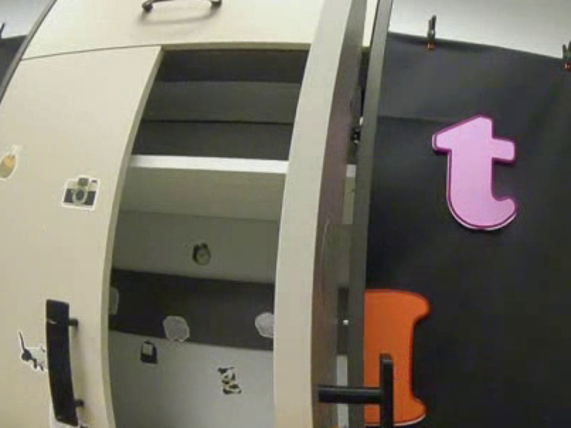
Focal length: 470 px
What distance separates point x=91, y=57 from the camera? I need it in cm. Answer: 55.9 centimetres
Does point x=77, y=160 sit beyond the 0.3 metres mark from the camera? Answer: yes
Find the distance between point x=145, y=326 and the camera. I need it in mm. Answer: 806 millimetres
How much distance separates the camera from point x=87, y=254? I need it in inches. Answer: 19.0 inches
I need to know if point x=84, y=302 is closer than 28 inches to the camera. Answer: yes
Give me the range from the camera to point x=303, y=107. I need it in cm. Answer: 20.3 centimetres
